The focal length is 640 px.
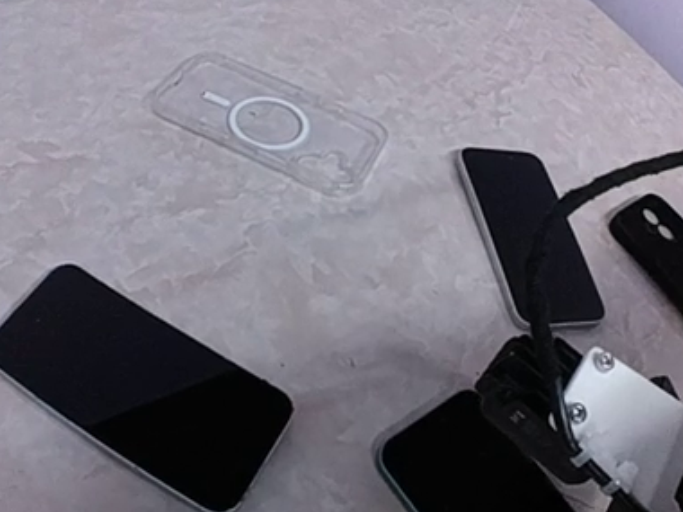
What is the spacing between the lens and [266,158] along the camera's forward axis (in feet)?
1.306

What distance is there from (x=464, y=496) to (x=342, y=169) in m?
0.220

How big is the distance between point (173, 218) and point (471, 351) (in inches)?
7.32

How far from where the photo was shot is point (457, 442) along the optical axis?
31.1 centimetres

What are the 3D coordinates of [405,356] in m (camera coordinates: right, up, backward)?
(0.034, -0.054, -0.338)

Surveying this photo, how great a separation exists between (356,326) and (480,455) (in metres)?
0.096

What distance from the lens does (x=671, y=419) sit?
197 millimetres

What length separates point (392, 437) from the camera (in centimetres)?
30.4

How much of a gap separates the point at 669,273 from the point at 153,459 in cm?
37.2

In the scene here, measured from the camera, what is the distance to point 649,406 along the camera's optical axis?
0.647 ft

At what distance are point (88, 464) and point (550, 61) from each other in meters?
0.535

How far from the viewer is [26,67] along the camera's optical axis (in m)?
0.402

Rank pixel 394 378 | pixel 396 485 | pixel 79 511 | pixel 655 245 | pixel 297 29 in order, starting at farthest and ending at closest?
1. pixel 297 29
2. pixel 655 245
3. pixel 394 378
4. pixel 396 485
5. pixel 79 511

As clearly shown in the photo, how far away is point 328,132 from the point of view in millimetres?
431

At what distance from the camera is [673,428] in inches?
7.70

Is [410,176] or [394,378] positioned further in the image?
[410,176]

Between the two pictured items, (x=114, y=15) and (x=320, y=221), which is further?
(x=114, y=15)

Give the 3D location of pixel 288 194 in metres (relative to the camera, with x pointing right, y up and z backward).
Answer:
(-0.033, 0.037, -0.388)

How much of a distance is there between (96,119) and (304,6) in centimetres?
22.7

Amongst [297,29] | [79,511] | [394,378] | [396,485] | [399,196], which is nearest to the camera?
[79,511]

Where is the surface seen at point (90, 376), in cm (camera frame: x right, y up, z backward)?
(-11.8, -5.6, -27.9)

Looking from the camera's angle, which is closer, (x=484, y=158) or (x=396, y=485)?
(x=396, y=485)

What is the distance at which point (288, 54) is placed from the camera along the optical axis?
0.477 metres
